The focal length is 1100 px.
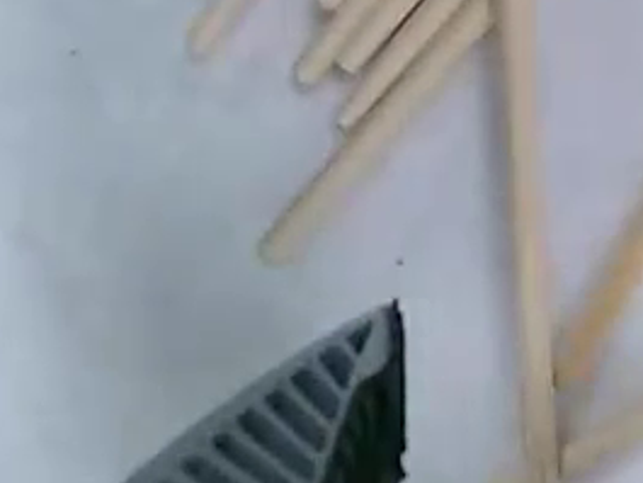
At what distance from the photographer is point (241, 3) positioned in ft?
0.576

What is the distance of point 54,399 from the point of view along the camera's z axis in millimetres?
214

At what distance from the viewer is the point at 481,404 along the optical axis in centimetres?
18.1

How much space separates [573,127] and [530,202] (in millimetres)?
14

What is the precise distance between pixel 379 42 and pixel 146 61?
44 mm

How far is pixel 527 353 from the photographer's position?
17.4 cm

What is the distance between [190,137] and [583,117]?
66mm

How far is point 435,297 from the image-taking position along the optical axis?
179 mm

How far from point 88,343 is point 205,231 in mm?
33

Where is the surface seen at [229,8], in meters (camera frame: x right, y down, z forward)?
(-0.015, -0.037, 0.177)

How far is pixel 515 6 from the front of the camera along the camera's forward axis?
15.3 cm

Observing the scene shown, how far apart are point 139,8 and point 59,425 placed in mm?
80

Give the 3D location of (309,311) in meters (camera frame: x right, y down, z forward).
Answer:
(-0.002, 0.012, 0.188)

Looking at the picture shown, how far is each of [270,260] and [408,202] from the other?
27 mm

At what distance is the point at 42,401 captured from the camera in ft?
0.705

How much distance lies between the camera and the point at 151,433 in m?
0.208

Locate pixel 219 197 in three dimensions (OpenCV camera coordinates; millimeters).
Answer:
(-17, -7, 188)

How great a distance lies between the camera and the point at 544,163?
165 millimetres
